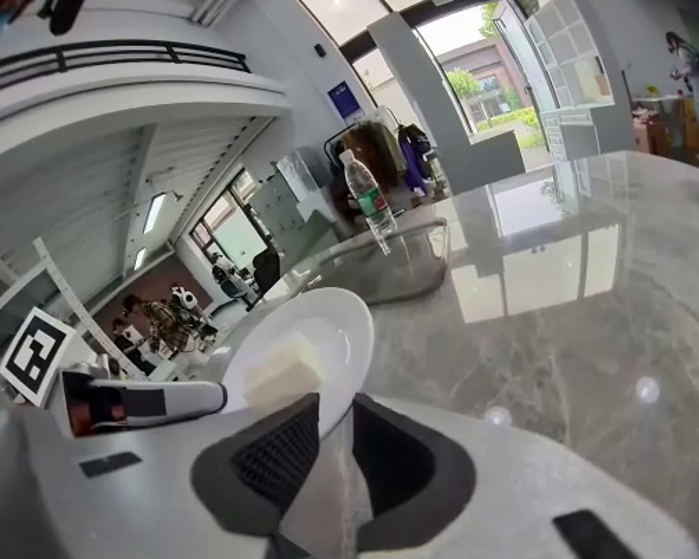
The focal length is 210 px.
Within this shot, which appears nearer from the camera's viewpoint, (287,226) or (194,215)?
(287,226)

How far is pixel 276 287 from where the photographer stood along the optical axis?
26.13 inches

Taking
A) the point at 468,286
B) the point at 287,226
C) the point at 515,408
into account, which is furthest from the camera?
the point at 287,226

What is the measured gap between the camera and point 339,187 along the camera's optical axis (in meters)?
2.772

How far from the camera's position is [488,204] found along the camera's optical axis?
0.391 metres

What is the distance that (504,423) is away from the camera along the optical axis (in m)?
0.106

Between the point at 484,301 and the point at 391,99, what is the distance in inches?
141.63

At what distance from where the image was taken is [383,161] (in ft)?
8.252

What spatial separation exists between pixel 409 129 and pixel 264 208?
8.323 feet

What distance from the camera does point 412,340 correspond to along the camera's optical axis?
0.215 m

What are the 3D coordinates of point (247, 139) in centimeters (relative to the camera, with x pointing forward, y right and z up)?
(298.8, -171.1, 243.4)

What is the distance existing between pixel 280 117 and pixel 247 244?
113.21 inches

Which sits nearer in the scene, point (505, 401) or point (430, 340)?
point (505, 401)

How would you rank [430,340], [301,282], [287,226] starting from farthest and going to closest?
1. [287,226]
2. [301,282]
3. [430,340]

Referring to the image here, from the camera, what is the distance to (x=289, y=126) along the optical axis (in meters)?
2.800

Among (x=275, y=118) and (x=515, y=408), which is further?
(x=275, y=118)

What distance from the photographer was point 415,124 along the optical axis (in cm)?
250.8

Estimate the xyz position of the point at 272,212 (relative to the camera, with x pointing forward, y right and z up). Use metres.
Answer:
(3.319, -1.290, 1.139)

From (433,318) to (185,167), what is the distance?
4.157 metres

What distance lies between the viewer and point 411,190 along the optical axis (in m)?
2.705

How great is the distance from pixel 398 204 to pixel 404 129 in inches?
38.18

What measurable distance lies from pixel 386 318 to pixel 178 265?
652.9 centimetres

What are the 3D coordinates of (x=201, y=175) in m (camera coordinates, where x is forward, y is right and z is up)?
(3.331, -2.867, 2.090)
